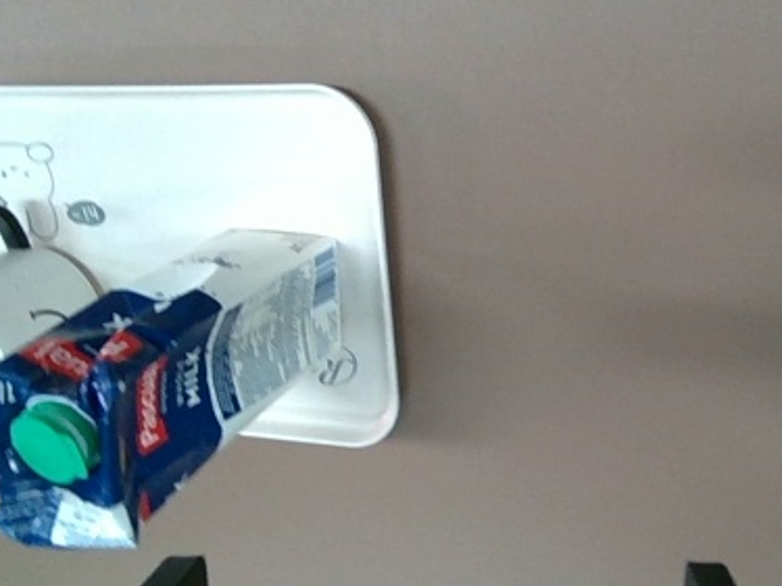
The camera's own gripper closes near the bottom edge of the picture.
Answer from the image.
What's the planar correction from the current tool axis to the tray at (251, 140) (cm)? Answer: 13.0 centimetres to the left, 10.9 centimetres up.
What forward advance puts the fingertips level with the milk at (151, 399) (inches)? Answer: 6.4 inches.
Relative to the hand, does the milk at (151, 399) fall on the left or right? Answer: Left.
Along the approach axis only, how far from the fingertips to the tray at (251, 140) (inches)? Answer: 12.0 inches.
